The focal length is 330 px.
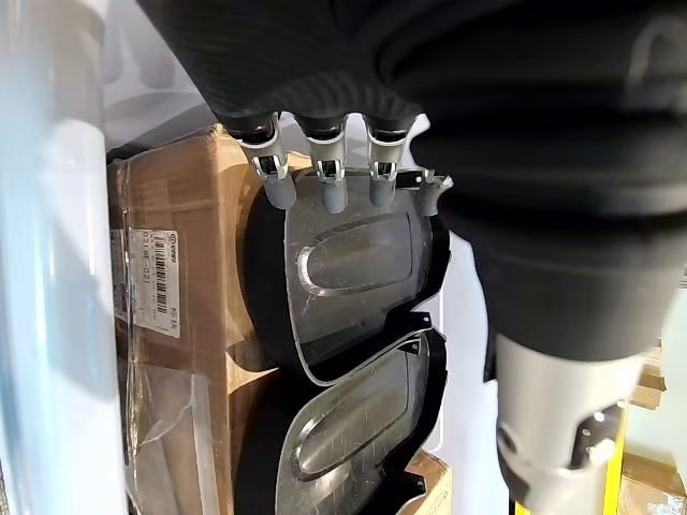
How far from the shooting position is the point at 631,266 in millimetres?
46

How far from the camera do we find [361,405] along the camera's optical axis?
29.7cm

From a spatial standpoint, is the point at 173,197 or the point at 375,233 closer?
the point at 173,197

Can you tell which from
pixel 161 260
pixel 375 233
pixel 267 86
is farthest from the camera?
pixel 375 233

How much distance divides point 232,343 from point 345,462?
0.150 metres

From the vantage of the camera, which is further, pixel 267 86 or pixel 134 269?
pixel 134 269

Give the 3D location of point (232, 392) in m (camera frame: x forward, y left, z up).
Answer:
(0.206, 0.073, -0.071)

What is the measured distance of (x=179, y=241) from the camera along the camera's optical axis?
0.722 ft

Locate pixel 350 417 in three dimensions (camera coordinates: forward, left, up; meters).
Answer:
(0.286, 0.001, -0.120)

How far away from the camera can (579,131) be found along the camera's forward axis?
44 millimetres

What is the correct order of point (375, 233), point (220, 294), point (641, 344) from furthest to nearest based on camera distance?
point (375, 233) → point (220, 294) → point (641, 344)

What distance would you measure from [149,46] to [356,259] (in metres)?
0.197

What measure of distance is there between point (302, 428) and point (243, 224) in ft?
0.493

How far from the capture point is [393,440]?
33.2cm

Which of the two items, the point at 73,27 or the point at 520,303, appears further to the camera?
the point at 73,27

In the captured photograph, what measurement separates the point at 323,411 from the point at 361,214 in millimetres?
170

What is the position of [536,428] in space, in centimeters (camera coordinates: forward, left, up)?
(6.5, -3.6, -2.9)

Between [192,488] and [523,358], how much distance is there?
243 mm

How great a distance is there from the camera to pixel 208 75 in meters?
0.075

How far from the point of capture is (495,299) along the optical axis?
6.3cm

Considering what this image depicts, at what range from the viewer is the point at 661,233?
0.148ft

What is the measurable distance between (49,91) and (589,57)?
0.402 feet

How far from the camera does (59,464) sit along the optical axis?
0.089 metres
